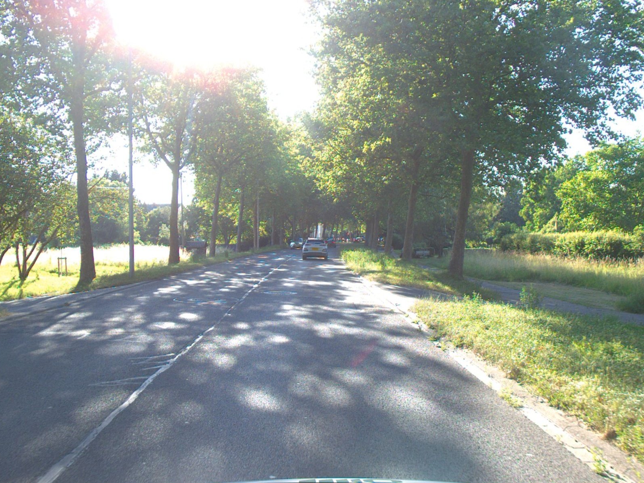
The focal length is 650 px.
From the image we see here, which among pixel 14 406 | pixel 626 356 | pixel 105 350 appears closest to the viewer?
pixel 14 406

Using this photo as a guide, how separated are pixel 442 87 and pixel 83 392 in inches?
672

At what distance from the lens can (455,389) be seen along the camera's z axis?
22.2 ft

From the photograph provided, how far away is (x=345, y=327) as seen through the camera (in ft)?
37.8

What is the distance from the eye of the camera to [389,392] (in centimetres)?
671

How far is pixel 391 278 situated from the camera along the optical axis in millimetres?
24498

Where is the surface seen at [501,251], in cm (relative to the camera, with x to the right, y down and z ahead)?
(1660, 88, 6030)

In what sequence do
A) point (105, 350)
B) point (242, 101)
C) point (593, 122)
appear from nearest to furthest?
1. point (105, 350)
2. point (593, 122)
3. point (242, 101)

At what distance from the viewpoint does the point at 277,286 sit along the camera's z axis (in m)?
20.8

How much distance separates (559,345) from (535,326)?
1362mm

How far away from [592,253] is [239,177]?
1181 inches

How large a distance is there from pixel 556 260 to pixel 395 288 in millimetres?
25971

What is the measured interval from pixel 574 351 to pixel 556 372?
3.81ft

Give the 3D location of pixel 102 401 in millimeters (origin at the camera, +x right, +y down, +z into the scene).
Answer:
(-2070, 1433, 6114)

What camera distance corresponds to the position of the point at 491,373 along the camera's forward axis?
763 centimetres

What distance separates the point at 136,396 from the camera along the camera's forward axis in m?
6.28

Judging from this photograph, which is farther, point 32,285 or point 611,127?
point 32,285

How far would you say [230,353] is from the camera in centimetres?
861

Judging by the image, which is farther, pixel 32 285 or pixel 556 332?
pixel 32 285

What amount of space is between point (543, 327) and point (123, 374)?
19.6 feet

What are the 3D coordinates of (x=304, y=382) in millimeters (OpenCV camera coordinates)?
(-193, 1455, 7030)

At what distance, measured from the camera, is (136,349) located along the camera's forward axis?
899 cm

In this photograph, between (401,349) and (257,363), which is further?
(401,349)
